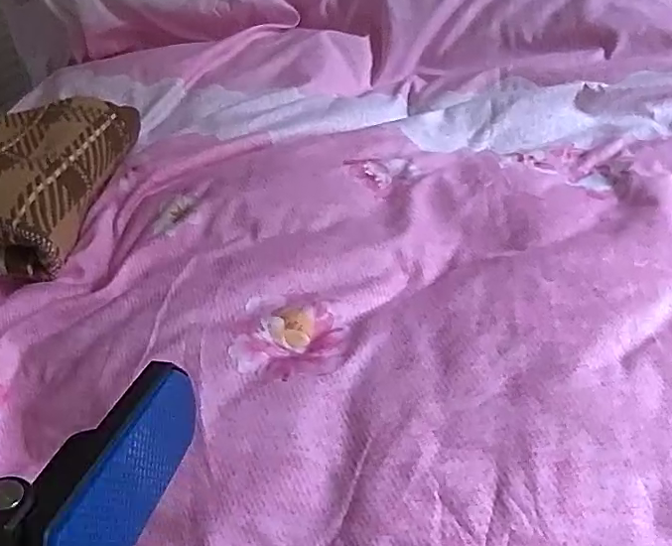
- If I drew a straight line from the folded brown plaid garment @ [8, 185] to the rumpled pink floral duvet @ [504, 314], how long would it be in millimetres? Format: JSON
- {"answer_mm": 433}
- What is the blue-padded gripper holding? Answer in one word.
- Nothing
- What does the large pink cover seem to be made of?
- It seems to be made of soft woven fabric.
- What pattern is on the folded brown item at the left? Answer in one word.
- Plaid
